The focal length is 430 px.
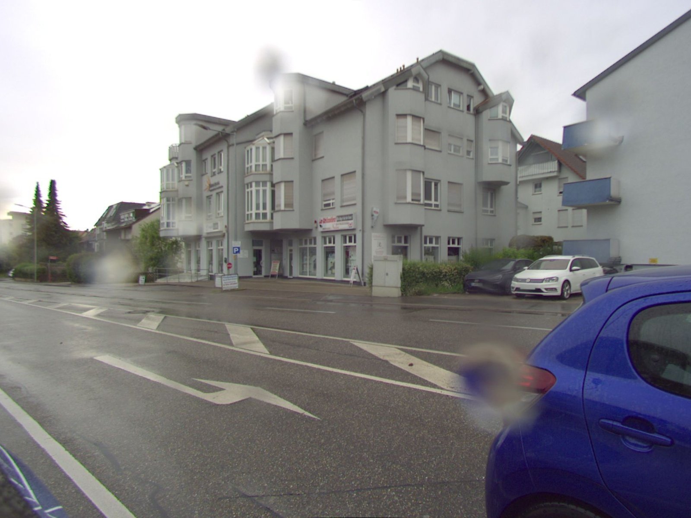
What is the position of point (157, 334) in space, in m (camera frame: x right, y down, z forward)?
(-4.02, 1.57, 9.38)

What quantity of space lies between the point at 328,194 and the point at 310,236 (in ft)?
9.63

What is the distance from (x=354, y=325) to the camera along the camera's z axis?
32.4 ft

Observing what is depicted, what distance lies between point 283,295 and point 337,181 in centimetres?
776

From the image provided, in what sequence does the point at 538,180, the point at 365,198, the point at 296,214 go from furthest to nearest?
the point at 538,180
the point at 296,214
the point at 365,198

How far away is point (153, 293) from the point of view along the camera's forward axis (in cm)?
2529

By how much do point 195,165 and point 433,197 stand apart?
18638 mm

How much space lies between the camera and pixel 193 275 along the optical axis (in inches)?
1383

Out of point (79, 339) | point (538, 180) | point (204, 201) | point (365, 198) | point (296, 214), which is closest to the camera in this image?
point (79, 339)

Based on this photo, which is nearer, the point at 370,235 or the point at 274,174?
the point at 370,235

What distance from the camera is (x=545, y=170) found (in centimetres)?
3776

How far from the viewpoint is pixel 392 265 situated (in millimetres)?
16252

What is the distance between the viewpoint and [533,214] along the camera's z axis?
39454mm

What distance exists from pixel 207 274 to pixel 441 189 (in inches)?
721

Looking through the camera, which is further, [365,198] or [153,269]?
[153,269]

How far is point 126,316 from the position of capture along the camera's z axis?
1268 centimetres

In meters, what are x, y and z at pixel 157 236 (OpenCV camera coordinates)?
(-17.22, -2.00, 40.18)

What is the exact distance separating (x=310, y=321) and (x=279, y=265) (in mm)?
18623

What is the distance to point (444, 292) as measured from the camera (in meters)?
17.3

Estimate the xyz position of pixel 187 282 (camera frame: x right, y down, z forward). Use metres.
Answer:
(-11.62, 1.66, 32.13)

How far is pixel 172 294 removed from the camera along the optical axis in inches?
944

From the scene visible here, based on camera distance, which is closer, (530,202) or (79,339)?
(79,339)

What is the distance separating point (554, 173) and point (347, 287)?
2496 cm
